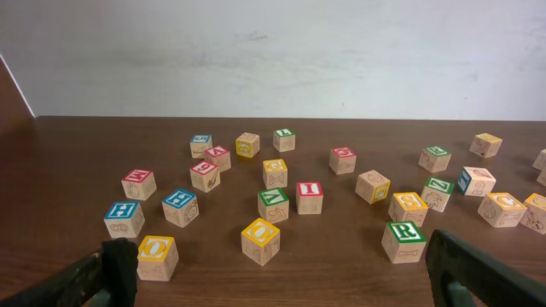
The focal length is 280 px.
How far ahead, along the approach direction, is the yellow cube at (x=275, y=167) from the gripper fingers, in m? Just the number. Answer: 0.28
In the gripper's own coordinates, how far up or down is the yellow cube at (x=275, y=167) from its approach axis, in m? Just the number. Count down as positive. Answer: 0.12
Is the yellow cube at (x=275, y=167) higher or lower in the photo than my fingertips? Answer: higher
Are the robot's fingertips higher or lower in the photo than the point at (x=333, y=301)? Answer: higher
